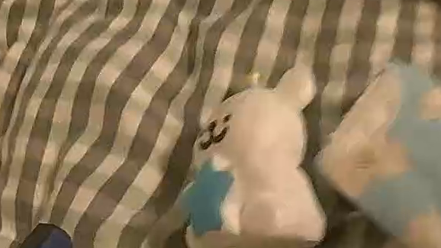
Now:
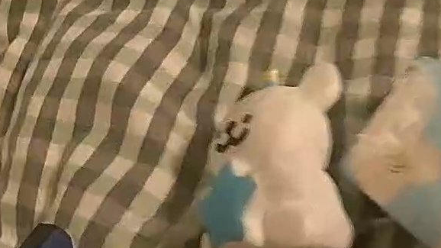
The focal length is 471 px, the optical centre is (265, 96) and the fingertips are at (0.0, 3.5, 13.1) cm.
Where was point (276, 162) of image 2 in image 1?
[253, 158]
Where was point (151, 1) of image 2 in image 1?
[142, 9]
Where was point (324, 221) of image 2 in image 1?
[297, 213]
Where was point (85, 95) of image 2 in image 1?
[79, 97]
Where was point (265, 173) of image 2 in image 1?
[243, 169]
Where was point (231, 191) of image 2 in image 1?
[212, 186]
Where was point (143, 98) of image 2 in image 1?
[133, 100]
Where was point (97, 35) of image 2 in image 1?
[91, 41]
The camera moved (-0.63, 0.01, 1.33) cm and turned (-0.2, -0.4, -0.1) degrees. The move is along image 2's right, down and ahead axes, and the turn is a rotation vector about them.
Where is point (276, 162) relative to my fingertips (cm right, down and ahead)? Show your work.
Same point in image 1: (253, 158)
Lens distortion: small
Corrected for the turn = (253, 158) rotated by (0.2, 0.4, 0.1) degrees = (256, 156)
Disparity in x = 256 - 276 = -20 px
Pixels from centre = 256 - 265 = -9 px
Depth = (focal length · move right - pixels from centre · move ahead) / disparity = (471 · (-0.63) - (-9) · 1.33) / (-20) = (-296.73 - (-11.97)) / (-20) = -284.76 / (-20) = 14.2 cm
Right of the camera = (x - centre x) · depth / focal length = (276 - 265) · 14.2 / 471 = 0.3 cm
Down from the camera = (y - centre y) · depth / focal length = (162 - 96) · 14.2 / 471 = 2.0 cm
From the fingertips = (right, down, depth) - fingertips = (0.3, 2.0, 14.2) - (0.0, 3.5, 13.1) = (0.3, -1.5, 1.1) cm
Between the fingers? maybe
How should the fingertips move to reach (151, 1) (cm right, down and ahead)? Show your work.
Same point in image 1: (142, 9)
Lens distortion: small
Corrected for the turn = (142, 9) rotated by (0.2, 0.4, 0.1) degrees = (146, 7)
Disparity in y = 7 - 1 = 6 px, too small to triangulate
Depth ≈ 22.4 cm
Right of the camera ≈ -5.6 cm
Down from the camera ≈ -4.7 cm
From the fingertips = (right, down, depth) - fingertips = (-5.6, -4.7, 22.4) - (0.0, 3.5, 13.1) = (-5.6, -8.2, 9.3) cm
Between the fingers? no
